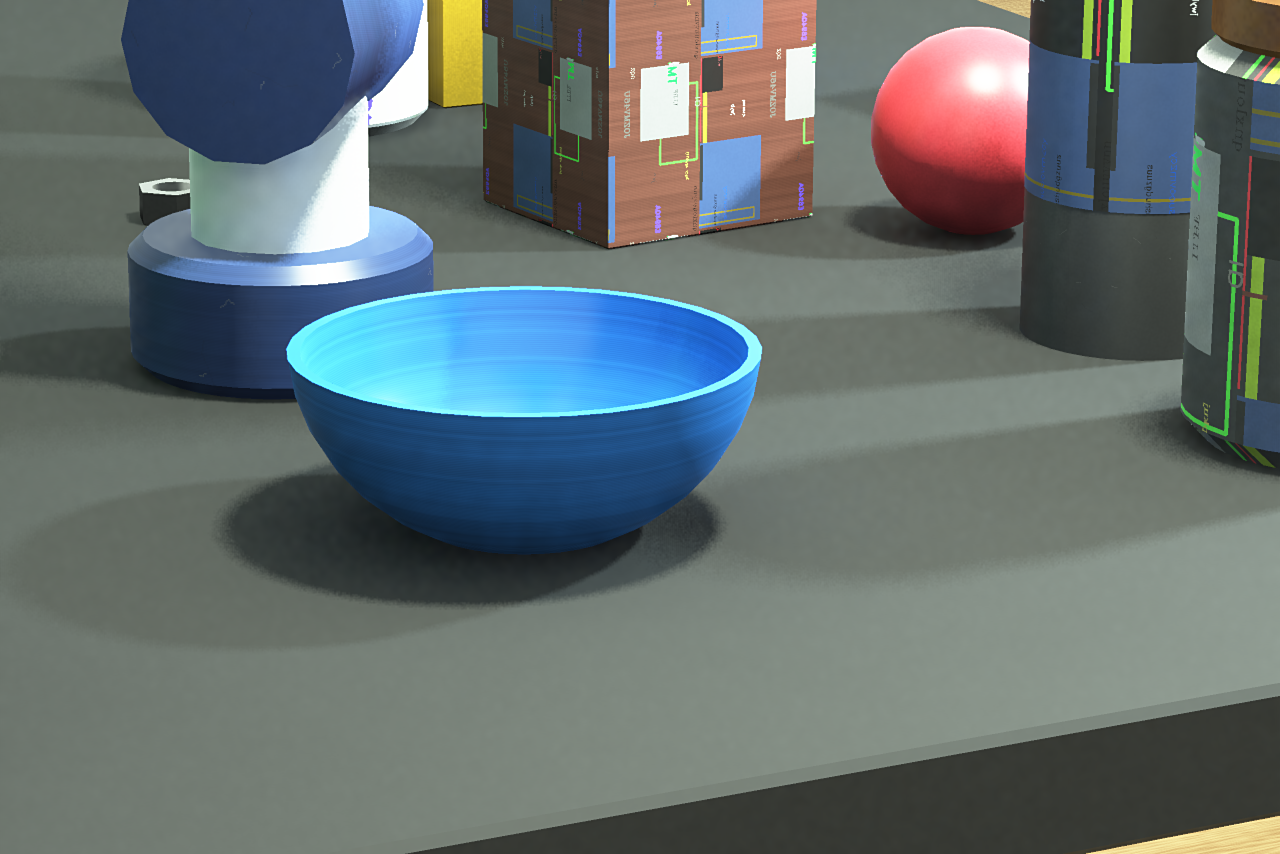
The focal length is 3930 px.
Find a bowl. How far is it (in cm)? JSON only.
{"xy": [524, 369], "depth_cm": 94.8}
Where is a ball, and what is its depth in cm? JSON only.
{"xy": [956, 130], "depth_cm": 113.6}
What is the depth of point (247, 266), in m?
0.994
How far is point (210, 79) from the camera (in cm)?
98.5
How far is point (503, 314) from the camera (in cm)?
94.8
